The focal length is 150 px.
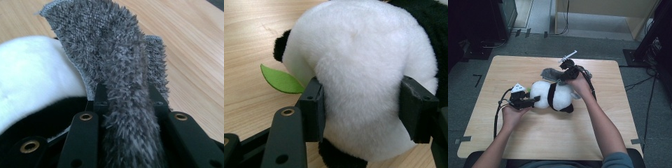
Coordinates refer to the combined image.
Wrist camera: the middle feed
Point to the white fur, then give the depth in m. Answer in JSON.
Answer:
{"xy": [358, 63], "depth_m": 0.093}

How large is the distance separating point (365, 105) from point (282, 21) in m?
0.224

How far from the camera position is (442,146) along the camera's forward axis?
0.197 feet

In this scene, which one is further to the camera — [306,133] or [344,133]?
[344,133]

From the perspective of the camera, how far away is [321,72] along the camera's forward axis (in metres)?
0.093

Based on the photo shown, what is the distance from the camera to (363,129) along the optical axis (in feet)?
0.317

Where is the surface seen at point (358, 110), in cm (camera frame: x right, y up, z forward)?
(1.4, -1.7, 9.4)

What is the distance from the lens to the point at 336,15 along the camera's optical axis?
102 mm

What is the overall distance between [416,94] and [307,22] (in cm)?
8.5

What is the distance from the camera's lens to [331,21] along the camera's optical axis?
102mm

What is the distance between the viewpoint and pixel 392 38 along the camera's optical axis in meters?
0.095

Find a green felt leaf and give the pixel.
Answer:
[281, 80]

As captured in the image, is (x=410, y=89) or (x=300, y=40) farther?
(x=300, y=40)

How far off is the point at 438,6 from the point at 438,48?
0.128ft

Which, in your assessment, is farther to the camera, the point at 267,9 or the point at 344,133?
the point at 267,9

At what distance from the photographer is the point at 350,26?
98 mm

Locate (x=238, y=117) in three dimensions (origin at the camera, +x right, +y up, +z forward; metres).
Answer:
(-0.093, -0.032, 0.151)

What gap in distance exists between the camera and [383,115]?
9.4 centimetres

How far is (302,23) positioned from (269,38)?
135 millimetres
